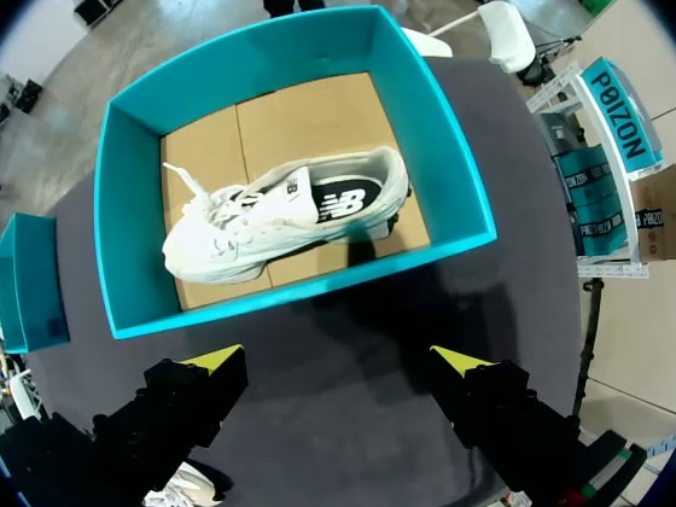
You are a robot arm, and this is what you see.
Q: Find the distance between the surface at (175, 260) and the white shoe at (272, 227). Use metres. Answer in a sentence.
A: distance from the surface at (175, 260) to the white shoe at (272, 227) is roughly 0.140 metres
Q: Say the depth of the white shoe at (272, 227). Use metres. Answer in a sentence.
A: The depth of the white shoe at (272, 227) is 0.202 metres.
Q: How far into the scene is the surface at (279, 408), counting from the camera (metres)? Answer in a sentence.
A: The surface at (279, 408) lies at roughly 0.305 metres from the camera.
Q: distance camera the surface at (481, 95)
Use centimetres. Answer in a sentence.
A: The camera sees the surface at (481, 95) at a depth of 33.5 centimetres.
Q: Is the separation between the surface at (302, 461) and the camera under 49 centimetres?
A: yes
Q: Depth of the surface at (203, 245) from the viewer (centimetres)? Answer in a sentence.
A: Along the camera's viewing axis, the surface at (203, 245) is 23.1 centimetres out.
